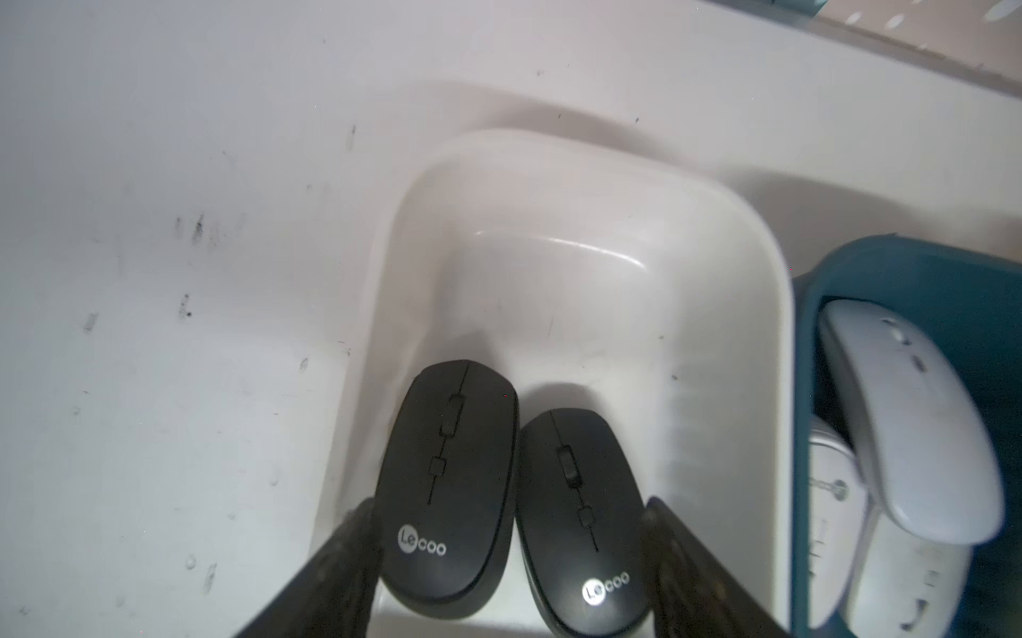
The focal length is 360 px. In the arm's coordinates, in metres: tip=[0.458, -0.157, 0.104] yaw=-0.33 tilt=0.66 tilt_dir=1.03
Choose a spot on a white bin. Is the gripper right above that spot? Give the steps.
White bin: pixel (573, 264)
Spot straight below the gripper: (486, 463)
Offset right in the picture ≈ 0.051 m
Offset up in the picture ≈ 0.092 m
Picture right, in the arm's axes = (cos(yaw), sin(yaw)) = (cos(-0.33), sin(-0.33)) = (0.946, -0.324)
Picture up, in the arm's axes = (-sin(yaw), cos(yaw)) = (0.324, 0.946)
Move = offset right × picture right + offset up × picture up = 0.051 × (0.946, -0.324) + 0.092 × (0.324, 0.946) = (0.078, 0.071) m
New position = tip + move = (0.458, -0.157) + (0.078, 0.071) = (0.536, -0.086) m
Distance to move = √(0.078² + 0.071²) = 0.105 m
Lined up (within 0.02 m)? 0.105 ≥ 0.02, so no
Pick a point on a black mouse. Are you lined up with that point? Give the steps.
Black mouse: pixel (580, 501)
Spot straight below the gripper: (486, 463)
Offset right in the picture ≈ 0.042 m
Offset up in the picture ≈ -0.017 m
Picture right, in the arm's axes = (cos(yaw), sin(yaw)) = (cos(-0.33), sin(-0.33)) = (0.946, -0.324)
Picture up, in the arm's axes = (-sin(yaw), cos(yaw)) = (0.324, 0.946)
Move = offset right × picture right + offset up × picture up = 0.042 × (0.946, -0.324) + (-0.017) × (0.324, 0.946) = (0.034, -0.030) m
New position = tip + move = (0.458, -0.157) + (0.034, -0.030) = (0.492, -0.187) m
Distance to move = √(0.034² + (-0.030)²) = 0.045 m
Lined up (within 0.02 m)? 0.045 ≥ 0.02, so no
